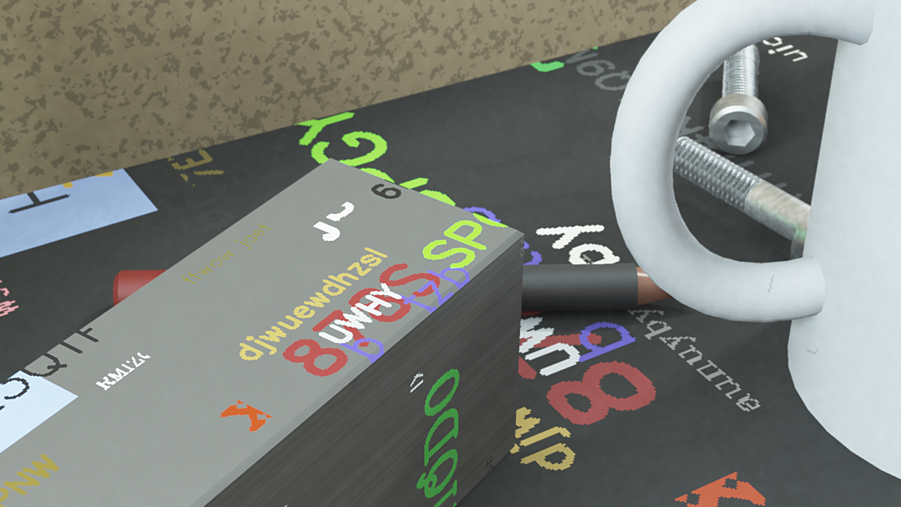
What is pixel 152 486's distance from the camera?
0.659 ft

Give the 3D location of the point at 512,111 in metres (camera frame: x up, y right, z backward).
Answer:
(0.032, 0.014, -0.368)

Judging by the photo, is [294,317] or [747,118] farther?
[747,118]

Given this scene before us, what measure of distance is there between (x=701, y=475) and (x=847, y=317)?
0.035 meters

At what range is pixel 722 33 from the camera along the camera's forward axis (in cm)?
24.1

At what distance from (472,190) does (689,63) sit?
4.09 inches

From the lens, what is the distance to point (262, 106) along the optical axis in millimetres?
355

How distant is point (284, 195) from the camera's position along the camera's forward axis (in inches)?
10.07

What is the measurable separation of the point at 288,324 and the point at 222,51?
0.423 ft

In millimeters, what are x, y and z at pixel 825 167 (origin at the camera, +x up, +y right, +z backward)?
(14, 61, -267)

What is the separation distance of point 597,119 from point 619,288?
7.4cm

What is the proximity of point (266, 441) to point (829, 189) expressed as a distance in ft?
0.354

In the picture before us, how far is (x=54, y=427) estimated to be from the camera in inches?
8.26

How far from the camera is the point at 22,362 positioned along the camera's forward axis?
0.292 meters

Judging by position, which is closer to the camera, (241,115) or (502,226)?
(502,226)

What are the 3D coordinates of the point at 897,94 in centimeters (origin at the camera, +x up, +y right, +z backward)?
(2.4, 6.6, -24.0)

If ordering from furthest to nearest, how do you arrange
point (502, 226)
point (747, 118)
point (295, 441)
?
1. point (747, 118)
2. point (502, 226)
3. point (295, 441)

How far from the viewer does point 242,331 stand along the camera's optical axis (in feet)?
0.744

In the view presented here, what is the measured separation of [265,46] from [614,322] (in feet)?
0.330

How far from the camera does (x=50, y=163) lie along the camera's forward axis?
337 mm

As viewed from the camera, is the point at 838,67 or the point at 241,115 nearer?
the point at 838,67

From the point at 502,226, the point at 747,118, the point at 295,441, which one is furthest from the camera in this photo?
the point at 747,118

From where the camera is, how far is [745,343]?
0.981ft
